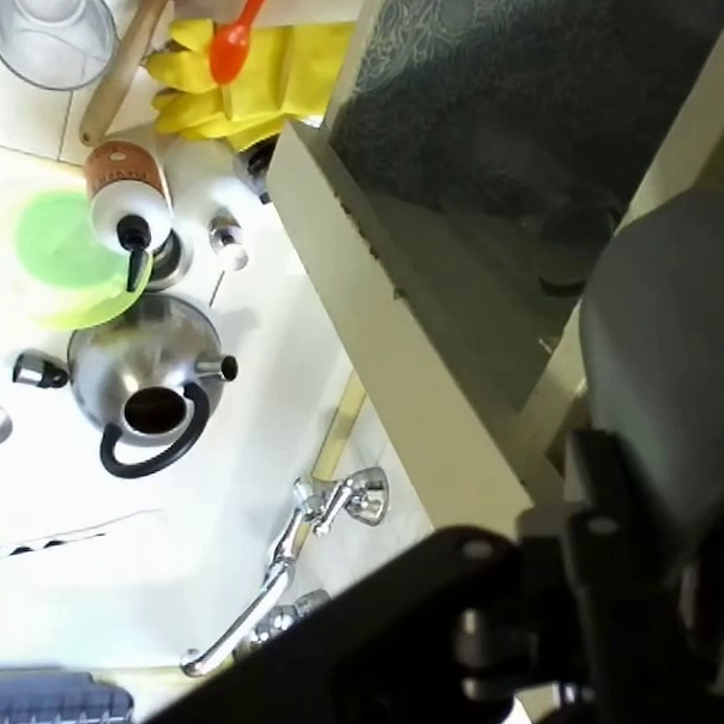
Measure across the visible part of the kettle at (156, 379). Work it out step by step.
True size ≈ 18.1 cm
Edge pixels: (88, 416), (221, 346)
Size in pixels = sqrt((221 - 88)^2 + (416 - 346)^2) = 150 px
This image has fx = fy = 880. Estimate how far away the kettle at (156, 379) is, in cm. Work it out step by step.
Distance from the camera = focal length * true size / size in pixels = 880 * 18.1 / 150 = 106.2 cm
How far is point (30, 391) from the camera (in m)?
1.115
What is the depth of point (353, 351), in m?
0.402
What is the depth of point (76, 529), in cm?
126.8
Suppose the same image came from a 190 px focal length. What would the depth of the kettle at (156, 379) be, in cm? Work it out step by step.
Distance from the camera = focal length * true size / size in pixels = 190 * 18.1 / 150 = 22.9 cm
